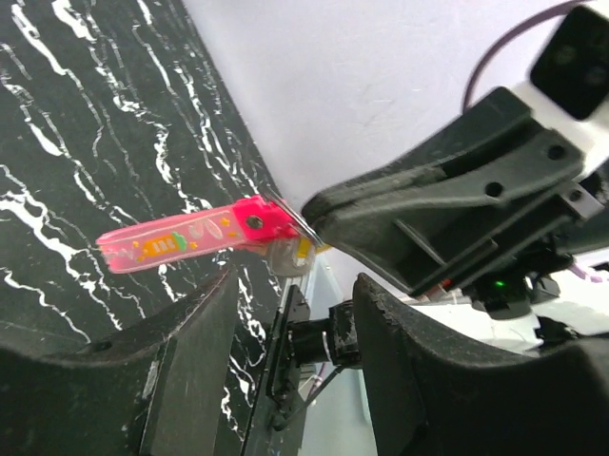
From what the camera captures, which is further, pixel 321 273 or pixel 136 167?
pixel 321 273

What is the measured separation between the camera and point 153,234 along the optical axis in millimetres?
145

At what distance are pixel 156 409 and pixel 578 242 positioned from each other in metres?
0.258

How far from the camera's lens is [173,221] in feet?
0.474

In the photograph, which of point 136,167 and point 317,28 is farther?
point 317,28

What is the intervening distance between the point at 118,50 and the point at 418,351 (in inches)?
16.07

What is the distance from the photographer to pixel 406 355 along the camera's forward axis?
2.95 inches

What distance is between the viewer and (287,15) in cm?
53.9

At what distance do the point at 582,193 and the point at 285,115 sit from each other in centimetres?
50.8

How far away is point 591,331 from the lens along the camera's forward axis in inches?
16.27

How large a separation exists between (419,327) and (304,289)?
58.7 centimetres

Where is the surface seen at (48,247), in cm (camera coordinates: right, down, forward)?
(-16.9, 1.2, 25.0)

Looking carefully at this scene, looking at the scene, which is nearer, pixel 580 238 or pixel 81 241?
pixel 580 238

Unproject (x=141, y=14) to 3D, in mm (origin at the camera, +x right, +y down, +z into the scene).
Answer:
(-175, -242, 414)

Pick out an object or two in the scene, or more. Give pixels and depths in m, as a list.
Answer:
- pink strap fob (182,237): 0.145 m
- yellow key (304,252): 0.147 m

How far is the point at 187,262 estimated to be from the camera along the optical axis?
15.15 inches

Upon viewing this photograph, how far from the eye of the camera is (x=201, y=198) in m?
0.436

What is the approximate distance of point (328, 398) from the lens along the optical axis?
64.8 centimetres
